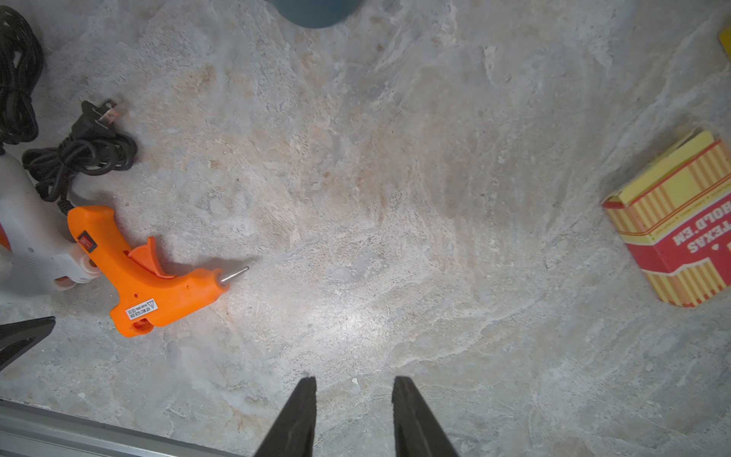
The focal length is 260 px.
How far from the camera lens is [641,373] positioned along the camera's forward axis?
0.216m

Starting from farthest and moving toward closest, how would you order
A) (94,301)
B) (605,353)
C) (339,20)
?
(94,301)
(605,353)
(339,20)

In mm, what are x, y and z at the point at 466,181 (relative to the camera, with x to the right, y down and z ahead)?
(88, -44, 202)

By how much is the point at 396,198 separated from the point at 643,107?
0.610 ft

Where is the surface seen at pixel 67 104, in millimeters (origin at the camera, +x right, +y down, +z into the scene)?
(-242, -109, 216)

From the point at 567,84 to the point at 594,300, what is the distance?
15.9 cm

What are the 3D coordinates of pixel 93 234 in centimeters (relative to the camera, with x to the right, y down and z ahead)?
(-21.2, -0.6, 20.8)

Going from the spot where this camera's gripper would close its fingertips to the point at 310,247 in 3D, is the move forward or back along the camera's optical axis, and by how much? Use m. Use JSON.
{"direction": "forward", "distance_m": 0.124}

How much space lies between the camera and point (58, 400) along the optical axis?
26.1 centimetres

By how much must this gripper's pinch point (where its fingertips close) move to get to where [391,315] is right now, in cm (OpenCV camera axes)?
(3.2, 0.9, 12.8)

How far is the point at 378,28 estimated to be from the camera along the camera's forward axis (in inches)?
7.47

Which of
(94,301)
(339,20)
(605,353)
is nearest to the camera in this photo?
(339,20)

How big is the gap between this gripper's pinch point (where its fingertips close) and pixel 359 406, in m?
0.171

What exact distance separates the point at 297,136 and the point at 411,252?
5.07 inches

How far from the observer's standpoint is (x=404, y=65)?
0.193 m

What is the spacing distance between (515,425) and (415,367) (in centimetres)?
10.4

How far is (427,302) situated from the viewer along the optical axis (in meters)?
0.220

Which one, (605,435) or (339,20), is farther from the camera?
(605,435)

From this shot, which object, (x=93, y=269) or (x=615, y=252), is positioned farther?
(x=93, y=269)

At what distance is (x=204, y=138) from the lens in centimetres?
21.2

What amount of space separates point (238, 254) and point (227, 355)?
91 millimetres

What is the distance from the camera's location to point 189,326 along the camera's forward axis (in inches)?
9.41

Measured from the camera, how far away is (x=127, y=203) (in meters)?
0.226

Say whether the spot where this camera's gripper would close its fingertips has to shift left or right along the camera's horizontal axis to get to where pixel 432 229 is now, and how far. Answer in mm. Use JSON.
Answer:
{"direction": "right", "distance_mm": 63}

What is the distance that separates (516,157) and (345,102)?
13.8cm

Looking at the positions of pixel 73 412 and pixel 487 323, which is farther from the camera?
pixel 73 412

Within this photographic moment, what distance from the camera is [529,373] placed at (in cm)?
22.3
